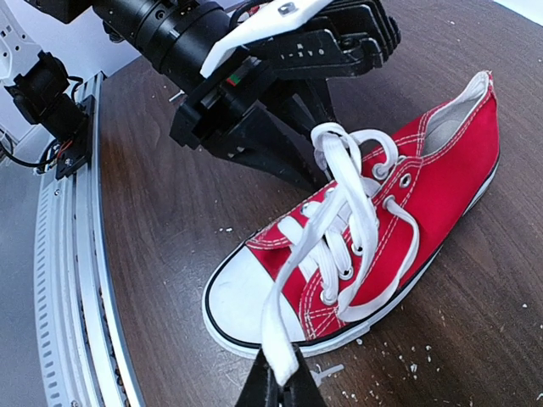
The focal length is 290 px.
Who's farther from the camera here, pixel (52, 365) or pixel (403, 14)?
pixel (403, 14)
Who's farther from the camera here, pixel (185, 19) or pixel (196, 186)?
pixel (196, 186)
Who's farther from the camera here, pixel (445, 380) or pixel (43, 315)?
pixel (43, 315)
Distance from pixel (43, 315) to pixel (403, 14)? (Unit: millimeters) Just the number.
612
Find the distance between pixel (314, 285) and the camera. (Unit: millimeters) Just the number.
148
